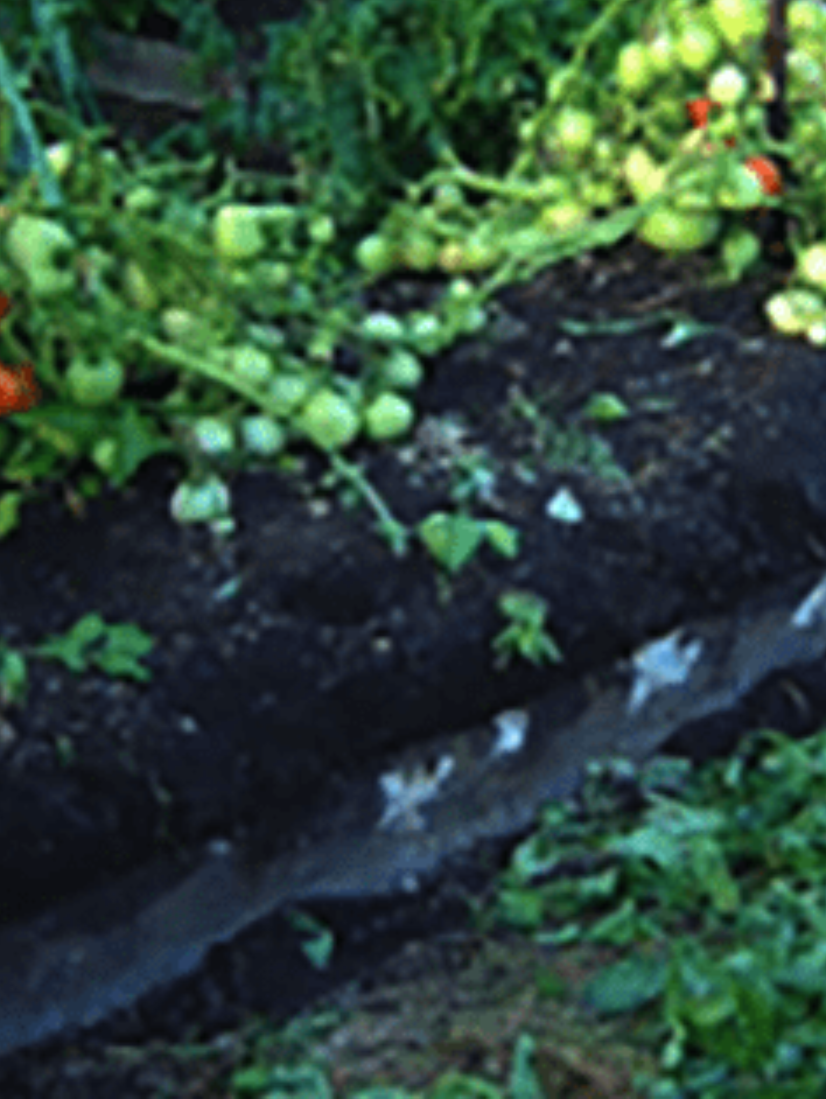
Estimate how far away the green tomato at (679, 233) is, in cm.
356.8
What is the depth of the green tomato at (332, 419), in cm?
299.2
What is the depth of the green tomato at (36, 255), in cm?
282.2
